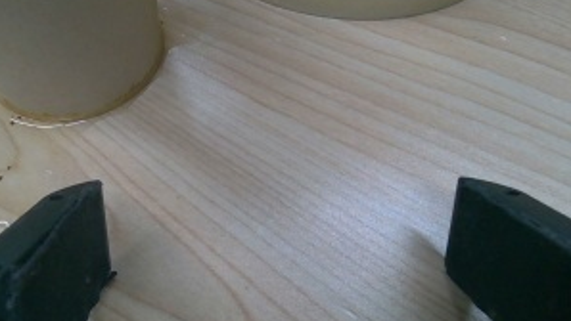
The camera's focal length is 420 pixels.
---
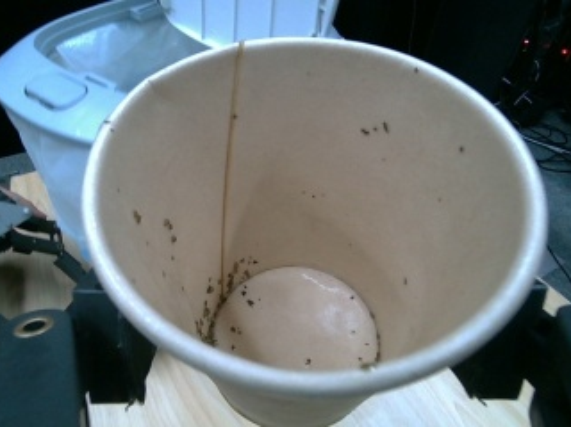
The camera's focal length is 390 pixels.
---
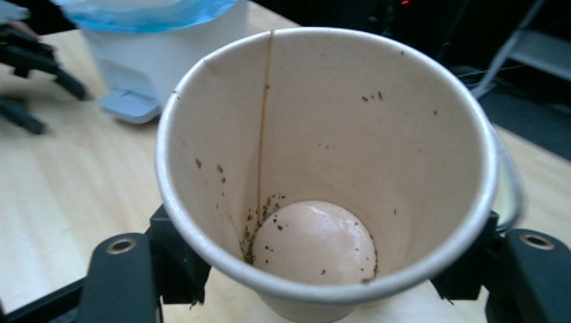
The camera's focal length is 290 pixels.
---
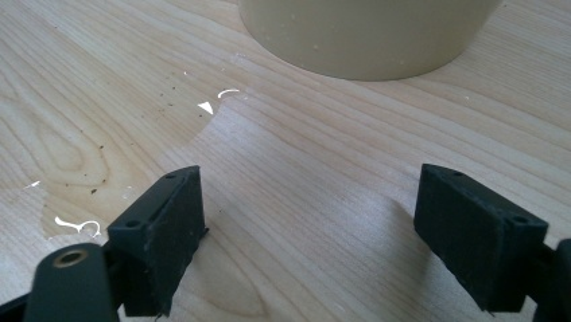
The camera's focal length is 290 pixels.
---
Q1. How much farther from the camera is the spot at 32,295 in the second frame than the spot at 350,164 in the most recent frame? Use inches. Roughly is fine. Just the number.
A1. 10

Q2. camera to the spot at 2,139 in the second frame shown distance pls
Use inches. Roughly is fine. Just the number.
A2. 53

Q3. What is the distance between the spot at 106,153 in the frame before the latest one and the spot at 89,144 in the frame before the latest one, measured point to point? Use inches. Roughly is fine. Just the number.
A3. 1

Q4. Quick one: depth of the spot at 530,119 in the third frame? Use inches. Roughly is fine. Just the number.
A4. 65

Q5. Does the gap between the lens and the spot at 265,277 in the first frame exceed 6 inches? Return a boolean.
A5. false

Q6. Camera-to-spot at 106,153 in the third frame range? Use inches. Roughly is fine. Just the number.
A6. 13

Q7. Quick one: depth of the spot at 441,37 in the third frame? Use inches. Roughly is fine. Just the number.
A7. 64

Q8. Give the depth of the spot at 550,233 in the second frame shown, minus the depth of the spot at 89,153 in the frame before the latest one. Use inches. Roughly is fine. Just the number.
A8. 43

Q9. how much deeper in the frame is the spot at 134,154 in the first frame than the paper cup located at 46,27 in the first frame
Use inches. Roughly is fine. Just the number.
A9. 1

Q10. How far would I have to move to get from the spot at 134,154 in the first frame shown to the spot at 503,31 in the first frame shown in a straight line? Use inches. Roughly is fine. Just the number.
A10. 5

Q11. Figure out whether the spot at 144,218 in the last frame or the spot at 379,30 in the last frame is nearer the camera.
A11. spot at 144,218 in the last frame

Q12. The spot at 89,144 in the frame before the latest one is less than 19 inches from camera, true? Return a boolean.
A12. true

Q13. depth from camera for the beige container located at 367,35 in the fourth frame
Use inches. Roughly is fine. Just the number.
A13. 5

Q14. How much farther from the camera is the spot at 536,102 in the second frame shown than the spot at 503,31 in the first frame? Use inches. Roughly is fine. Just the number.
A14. 65

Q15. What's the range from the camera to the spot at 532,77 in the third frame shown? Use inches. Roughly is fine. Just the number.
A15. 70

